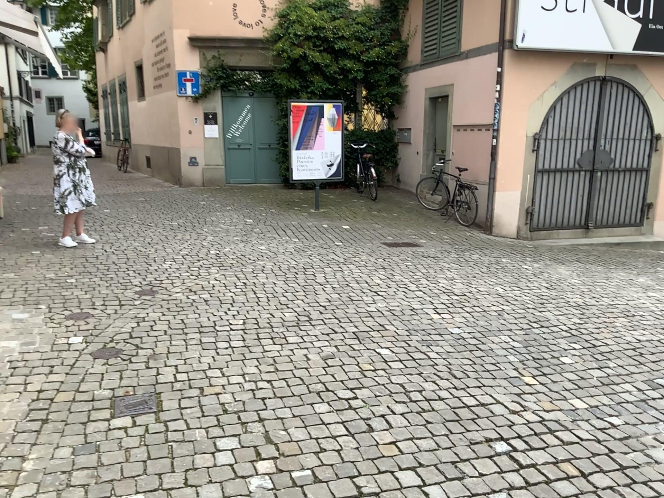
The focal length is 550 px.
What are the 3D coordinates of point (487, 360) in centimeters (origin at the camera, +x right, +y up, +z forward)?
(112, -78, 384)

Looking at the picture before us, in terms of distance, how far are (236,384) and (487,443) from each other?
4.71ft

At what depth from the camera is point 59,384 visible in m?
3.15

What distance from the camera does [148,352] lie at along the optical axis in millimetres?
3654

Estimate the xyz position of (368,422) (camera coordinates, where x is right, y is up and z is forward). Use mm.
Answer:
(218, -905, 2875)

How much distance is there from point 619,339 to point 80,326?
419 cm

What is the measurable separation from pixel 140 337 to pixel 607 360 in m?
3.36

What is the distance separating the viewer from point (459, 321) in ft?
15.2

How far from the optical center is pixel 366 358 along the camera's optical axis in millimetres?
3740

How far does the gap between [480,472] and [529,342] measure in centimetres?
199

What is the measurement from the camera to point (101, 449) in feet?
8.30

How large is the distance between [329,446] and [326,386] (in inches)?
25.5

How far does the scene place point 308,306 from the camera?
4840 millimetres

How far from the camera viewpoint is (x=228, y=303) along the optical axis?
15.7 feet

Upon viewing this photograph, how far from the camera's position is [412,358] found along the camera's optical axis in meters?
3.79

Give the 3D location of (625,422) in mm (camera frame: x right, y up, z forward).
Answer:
(1667, -969, 3078)

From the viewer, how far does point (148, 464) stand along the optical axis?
2.42 meters
